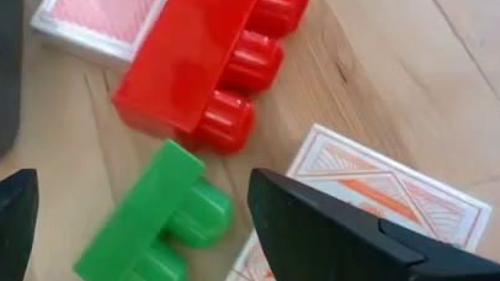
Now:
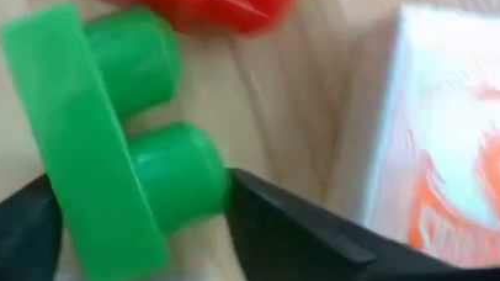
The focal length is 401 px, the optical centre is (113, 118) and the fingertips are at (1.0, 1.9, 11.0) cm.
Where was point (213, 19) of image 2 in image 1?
[205, 143]
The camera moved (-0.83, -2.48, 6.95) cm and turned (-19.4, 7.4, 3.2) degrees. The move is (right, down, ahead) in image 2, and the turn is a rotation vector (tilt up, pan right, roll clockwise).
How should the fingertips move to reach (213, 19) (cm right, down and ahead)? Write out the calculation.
Same point in image 1: (205, 143)
Lens distortion: small
Corrected for the turn = (205, 143) rotated by (19.4, -7.4, -3.2) degrees = (151, 1)
Shift in x = 151 − 213 = -62 px
Pixels from centre = 151 − 113 = 38 px
Depth = (focal length × move right − pixels from centre × move ahead) / shift = (401 × (-0.83) − 38 × 6.95) / (-62) = (-332.83 − 264.1) / (-62) = -596.93 / (-62) = 9.6 cm
Right of the camera = (x − centre x) × depth / focal length = (213 − 113) × 9.6 / 401 = 2.4 cm
Down from the camera = (y − centre y) × depth / focal length = (19 − 118) × 9.6 / 401 = -2.4 cm
From the fingertips = (right, down, depth) − fingertips = (2.4, -2.4, 9.6) − (1.0, 1.9, 11.0) = (1.4, -4.3, -1.4) cm
Between the fingers? no
